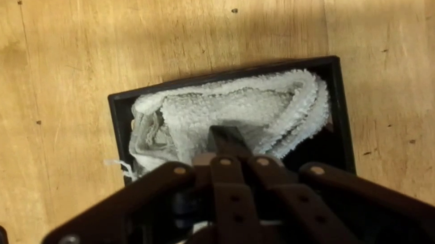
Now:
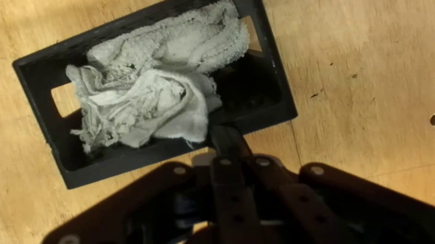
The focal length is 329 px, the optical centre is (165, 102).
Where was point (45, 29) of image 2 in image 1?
[120, 50]
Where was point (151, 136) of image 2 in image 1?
hidden
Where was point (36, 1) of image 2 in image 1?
[117, 24]
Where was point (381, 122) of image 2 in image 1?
out of view
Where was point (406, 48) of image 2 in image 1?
out of view
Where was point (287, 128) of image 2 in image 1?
hidden
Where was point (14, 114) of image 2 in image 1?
[77, 120]
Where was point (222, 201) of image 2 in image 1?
on the gripper
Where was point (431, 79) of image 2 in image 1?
out of view
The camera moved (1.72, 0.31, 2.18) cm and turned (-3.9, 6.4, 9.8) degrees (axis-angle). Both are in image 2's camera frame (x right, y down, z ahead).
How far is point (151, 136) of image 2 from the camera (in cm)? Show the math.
Match in image 1: hidden, so can't triangulate
Depth ≈ 18.6 cm
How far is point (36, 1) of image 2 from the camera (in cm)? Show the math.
Match in image 1: (117, 24)
Lens distortion: small
Corrected for the turn = (117, 24) rotated by (3.9, -6.4, -9.8) degrees = (62, 11)
Shift in x = 62 − 36 = 26 px
Pixels from centre = 62 − 165 = -103 px
Depth = (focal length × move right − pixels from centre × move ahead) / shift = (329 × 1.72 − (-103) × 2.18) / 26 = (565.88 − (-224.54)) / 26 = 790.42 / 26 = 30.4 cm
